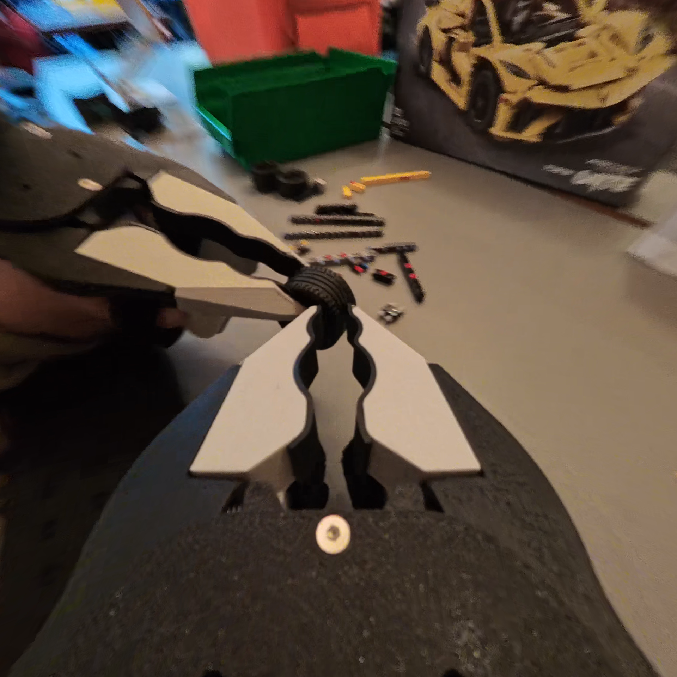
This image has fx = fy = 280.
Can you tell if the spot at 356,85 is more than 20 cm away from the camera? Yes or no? Yes.
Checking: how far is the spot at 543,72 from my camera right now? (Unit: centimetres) About 33.5 cm.
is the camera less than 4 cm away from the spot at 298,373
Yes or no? No.
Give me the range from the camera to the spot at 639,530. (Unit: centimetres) About 15.0 cm.
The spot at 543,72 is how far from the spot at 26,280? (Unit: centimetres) About 52.7 cm.
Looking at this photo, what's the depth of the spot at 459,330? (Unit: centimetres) About 24.1 cm.
